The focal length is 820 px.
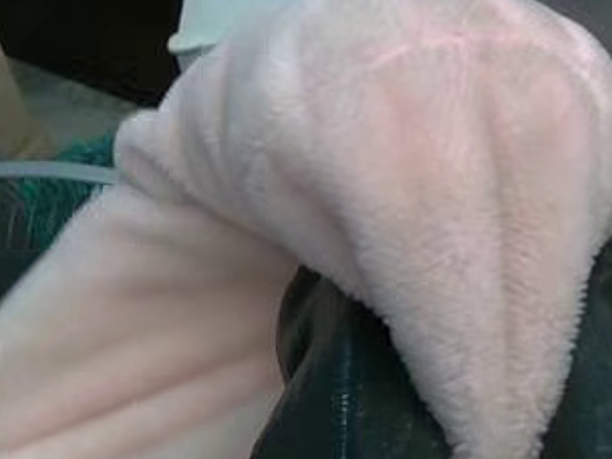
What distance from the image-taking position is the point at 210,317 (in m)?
0.122

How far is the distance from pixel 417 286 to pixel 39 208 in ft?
1.509

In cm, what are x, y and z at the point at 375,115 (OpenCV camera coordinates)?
(0.6, -0.9, 6.5)

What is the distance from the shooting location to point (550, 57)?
0.227 ft

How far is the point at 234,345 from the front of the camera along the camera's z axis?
0.121 metres

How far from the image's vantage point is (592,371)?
0.059m

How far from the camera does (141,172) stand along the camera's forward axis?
0.393 ft

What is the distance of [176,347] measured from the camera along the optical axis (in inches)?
4.85

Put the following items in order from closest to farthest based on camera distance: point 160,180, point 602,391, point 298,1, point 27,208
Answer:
point 602,391 → point 298,1 → point 160,180 → point 27,208

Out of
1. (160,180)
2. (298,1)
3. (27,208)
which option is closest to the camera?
(298,1)

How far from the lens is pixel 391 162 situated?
0.064 m

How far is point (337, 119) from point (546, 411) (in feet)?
0.092

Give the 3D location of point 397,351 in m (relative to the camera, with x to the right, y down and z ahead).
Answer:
(0.007, 0.009, 0.063)

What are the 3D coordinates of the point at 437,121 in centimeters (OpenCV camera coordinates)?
(1.1, -0.9, 6.4)

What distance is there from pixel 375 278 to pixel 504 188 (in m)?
0.012

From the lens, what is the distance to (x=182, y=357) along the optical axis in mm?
123

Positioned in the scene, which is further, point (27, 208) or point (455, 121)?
point (27, 208)

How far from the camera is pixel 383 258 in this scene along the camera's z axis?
0.063 meters

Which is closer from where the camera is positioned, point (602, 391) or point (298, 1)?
point (602, 391)

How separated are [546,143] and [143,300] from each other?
7.5 cm

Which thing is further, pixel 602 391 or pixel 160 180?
pixel 160 180

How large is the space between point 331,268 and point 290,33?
0.022m

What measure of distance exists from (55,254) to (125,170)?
0.73 inches
